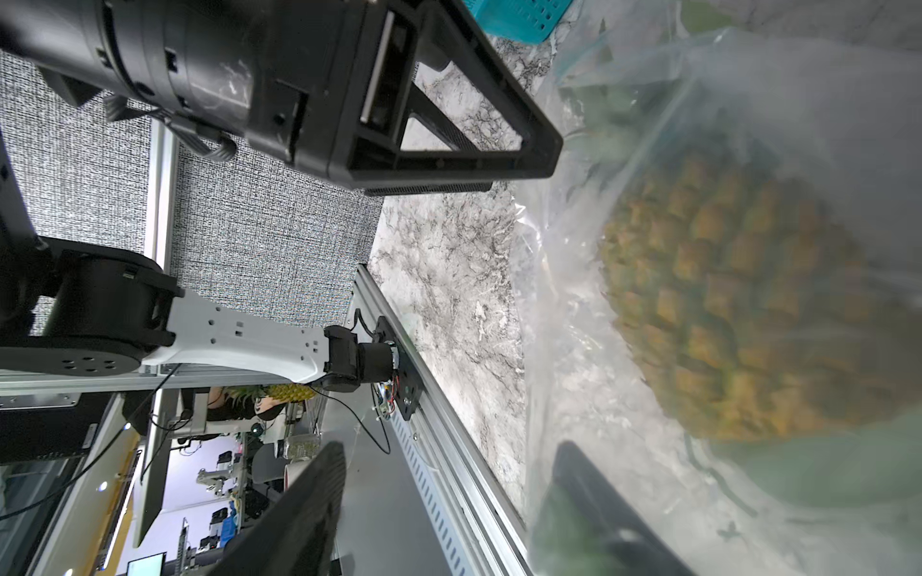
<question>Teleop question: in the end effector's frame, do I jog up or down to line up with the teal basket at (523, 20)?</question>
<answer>Up</answer>
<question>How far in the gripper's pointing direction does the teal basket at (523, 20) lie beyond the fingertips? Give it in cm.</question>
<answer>34 cm</answer>
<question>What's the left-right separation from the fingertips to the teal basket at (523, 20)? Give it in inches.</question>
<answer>Right by 3 in</answer>
